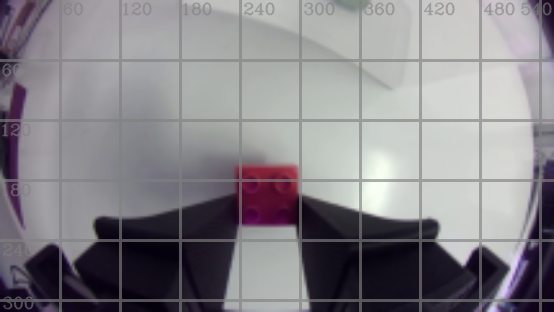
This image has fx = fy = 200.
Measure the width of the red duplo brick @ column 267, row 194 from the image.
1.2 inches
